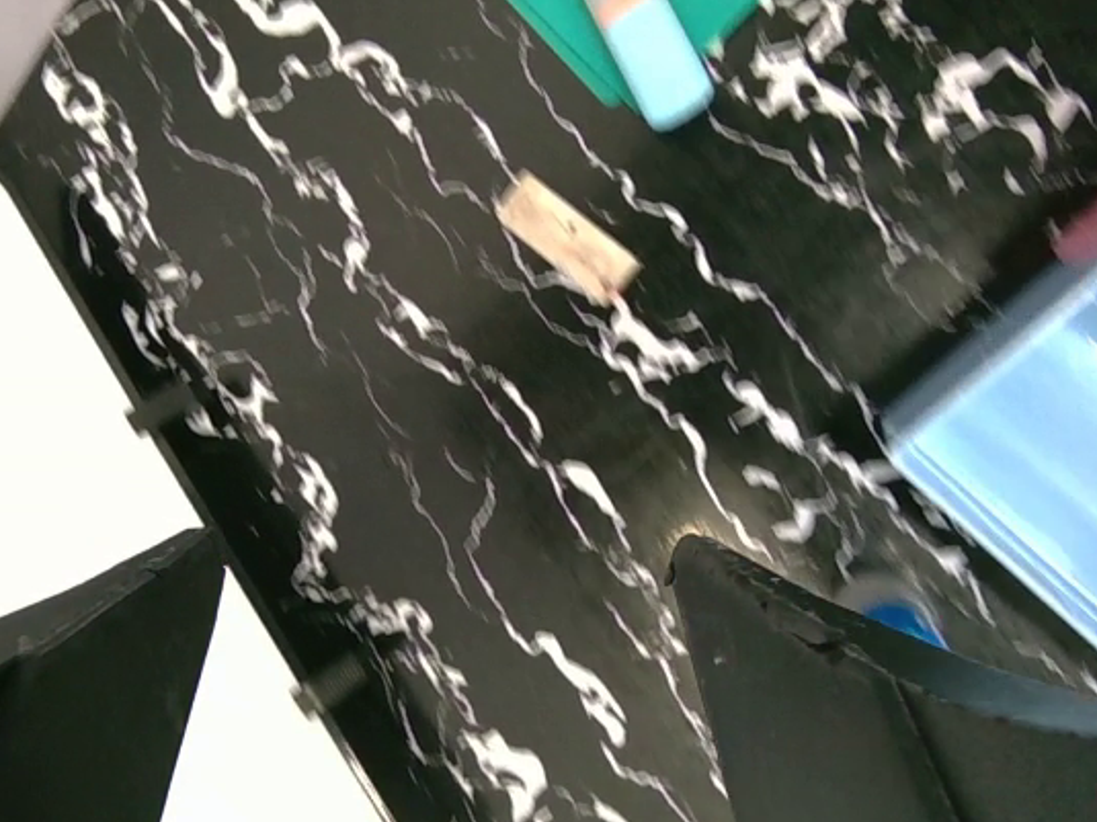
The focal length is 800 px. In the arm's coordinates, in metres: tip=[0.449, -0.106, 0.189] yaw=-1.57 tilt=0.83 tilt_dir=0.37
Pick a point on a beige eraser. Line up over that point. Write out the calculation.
Beige eraser: at (534, 214)
Spot straight below the gripper: (621, 453)
Offset right in the image ~ -0.033 m
Offset up in the image ~ 0.090 m
Image right, in the arm's axes = (cos(yaw), sin(yaw)) = (cos(-1.57), sin(-1.57)) = (0.001, -1.000)
Image up, in the arm's axes = (-sin(yaw), cos(yaw)) = (1.000, 0.001)
Move = offset right * image right + offset up * image up = -0.033 * (0.001, -1.000) + 0.090 * (1.000, 0.001) = (0.090, 0.033) m
Target = tip + move = (0.449, -0.106) + (0.090, 0.033) = (0.539, -0.073) m
Distance to move = sqrt(0.090**2 + 0.033**2) = 0.096 m
Lined up to begin with (within 0.02 m)? 0.096 >= 0.02, so no
